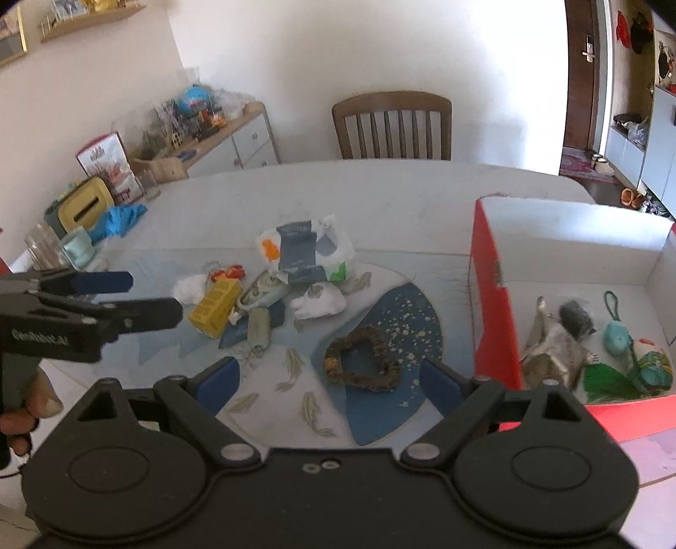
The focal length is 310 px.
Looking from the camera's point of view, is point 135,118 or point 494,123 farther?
point 494,123

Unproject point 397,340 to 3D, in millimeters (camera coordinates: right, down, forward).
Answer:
(67, 52, 309)

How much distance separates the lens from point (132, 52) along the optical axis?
0.782 m

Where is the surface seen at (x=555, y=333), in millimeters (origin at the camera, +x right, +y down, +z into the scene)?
(196, 40, 221)

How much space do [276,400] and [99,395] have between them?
9.07 inches

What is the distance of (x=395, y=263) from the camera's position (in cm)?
38.8

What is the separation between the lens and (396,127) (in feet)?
3.612

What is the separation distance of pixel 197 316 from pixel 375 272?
0.220 m

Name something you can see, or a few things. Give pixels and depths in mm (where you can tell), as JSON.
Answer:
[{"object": "red box", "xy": [494, 296], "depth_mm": 210}, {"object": "brown woven ring", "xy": [361, 359]}]

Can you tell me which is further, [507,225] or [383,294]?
[383,294]

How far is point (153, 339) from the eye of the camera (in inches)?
14.64

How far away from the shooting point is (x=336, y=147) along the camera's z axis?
1280 mm

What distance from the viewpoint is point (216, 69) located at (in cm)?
108.3

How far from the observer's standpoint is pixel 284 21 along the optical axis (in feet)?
2.928

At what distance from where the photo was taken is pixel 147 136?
2.930ft

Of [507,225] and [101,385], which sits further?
[507,225]

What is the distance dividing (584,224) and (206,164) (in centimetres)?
98.1

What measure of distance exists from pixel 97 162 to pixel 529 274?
102.0 centimetres
